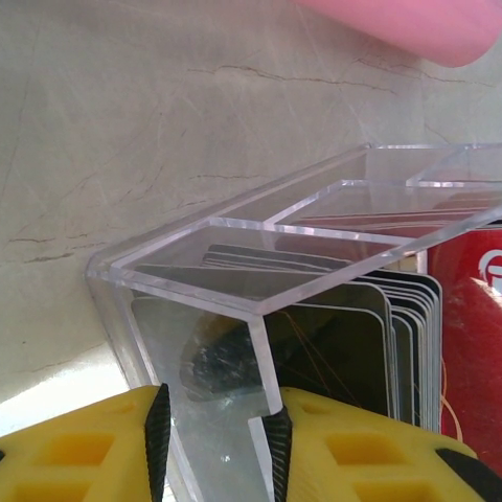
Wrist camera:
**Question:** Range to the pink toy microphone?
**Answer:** 10.8 centimeters.

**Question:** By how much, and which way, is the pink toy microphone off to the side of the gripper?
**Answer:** Right 6.1 centimeters.

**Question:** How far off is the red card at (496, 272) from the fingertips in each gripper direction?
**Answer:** Right 5.5 centimeters, up 3.3 centimeters, forward 0.3 centimeters.

